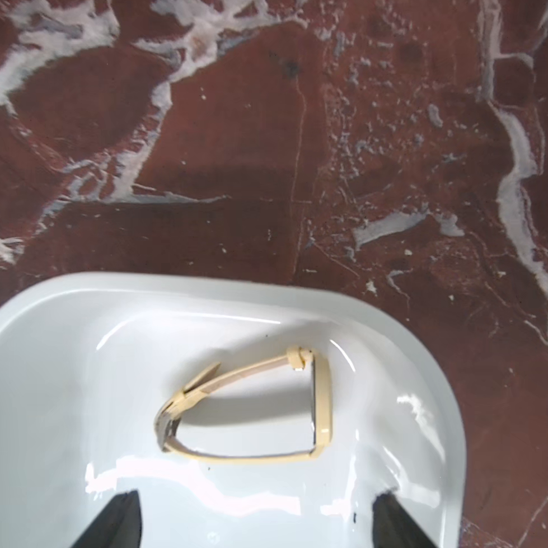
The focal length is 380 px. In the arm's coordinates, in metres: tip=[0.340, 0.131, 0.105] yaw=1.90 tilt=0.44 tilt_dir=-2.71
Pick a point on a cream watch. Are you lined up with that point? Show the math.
Cream watch: at (323, 410)
Spot straight below the gripper: (260, 409)
Error right in the picture: about 0.025 m
Error up in the picture: about 0.009 m
Picture right, in the arm's axes = (cos(yaw), sin(yaw)) = (cos(1.90), sin(1.90)) = (-0.323, 0.946)
Picture up, in the arm's axes = (-sin(yaw), cos(yaw)) = (-0.946, -0.323)
Move = error right * picture right + error up * picture up = 0.025 * (-0.323, 0.946) + 0.009 * (-0.946, -0.323) = (-0.017, 0.021) m
New position = tip + move = (0.340, 0.131) + (-0.017, 0.021) = (0.323, 0.152) m
Length of the move = sqrt((-0.017)^2 + 0.021^2) = 0.027 m
Lined up (within 0.02 m)? 0.027 >= 0.02, so no
